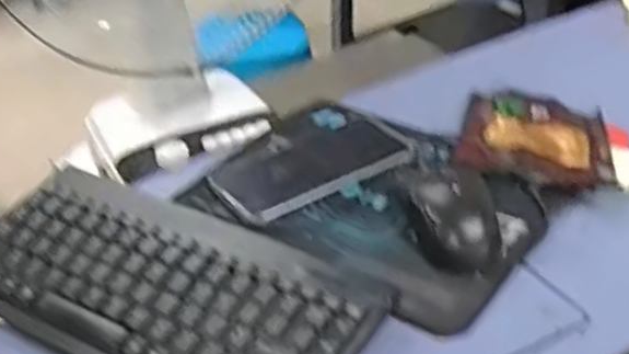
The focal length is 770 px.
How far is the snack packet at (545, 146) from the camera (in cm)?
64.8
